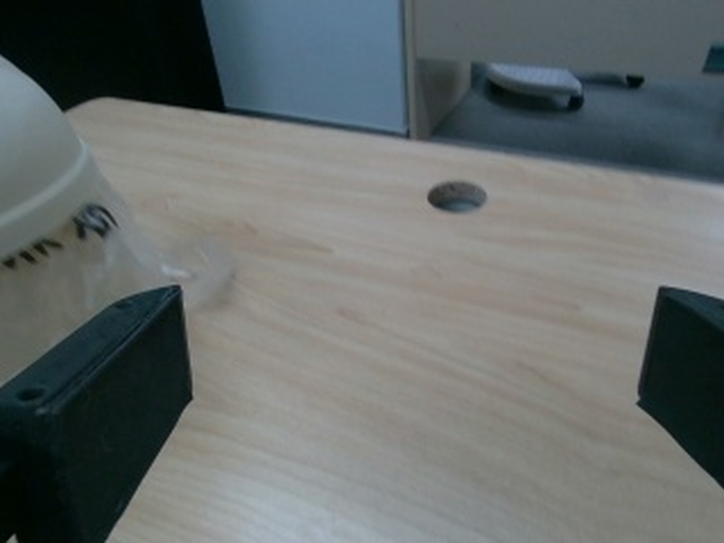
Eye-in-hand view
Input: the camera and pixel (711, 202) less than 150 millimeters apart?
Output: no
Input: Please compare pixel (532, 166) and pixel (634, 358) and say which is nearer to the camera. Reply in plain English.
Output: For pixel (532, 166) versus pixel (634, 358), closer to the camera is pixel (634, 358).
Input: Depth reading at pixel (501, 195)? Reply in plain English.
Output: The camera sees pixel (501, 195) at a depth of 405 millimeters.
Input: Distance of pixel (53, 306) from the lens? Reply in plain English.
Output: Pixel (53, 306) has a depth from the camera of 210 millimeters.
Input: Is the distance from the camera to pixel (204, 272) greater than the distance to pixel (600, 492)?
Output: yes
